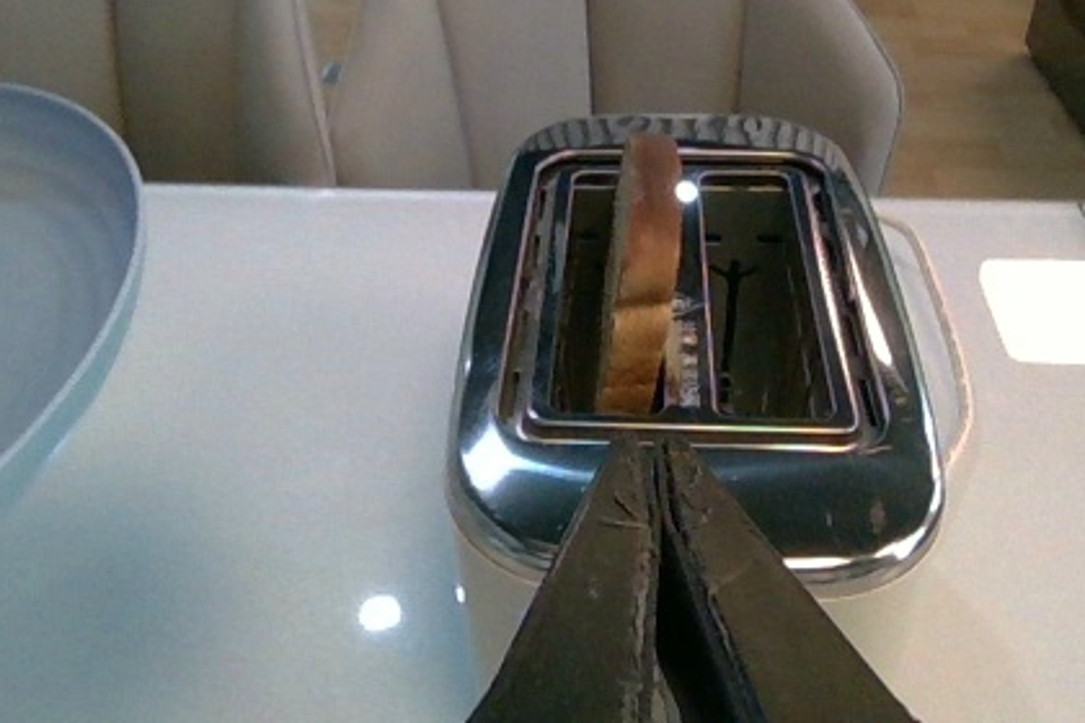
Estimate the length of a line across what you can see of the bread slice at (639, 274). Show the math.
Real size ≈ 2.2 cm
Edges: (609, 271), (675, 279)
Size in the image = √((675 − 609)² + (279 − 271)²) = 66 px
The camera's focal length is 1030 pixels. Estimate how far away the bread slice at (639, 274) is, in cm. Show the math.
Distance from the camera = focal length × real size / size in the image = 1030 × 2.2 / 66 = 34.3 cm
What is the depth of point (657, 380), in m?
0.34
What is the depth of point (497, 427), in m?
0.32
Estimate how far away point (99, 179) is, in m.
0.28
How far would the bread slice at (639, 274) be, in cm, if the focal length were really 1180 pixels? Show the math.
Distance from the camera = focal length × real size / size in the image = 1180 × 2.2 / 66 = 39.3 cm
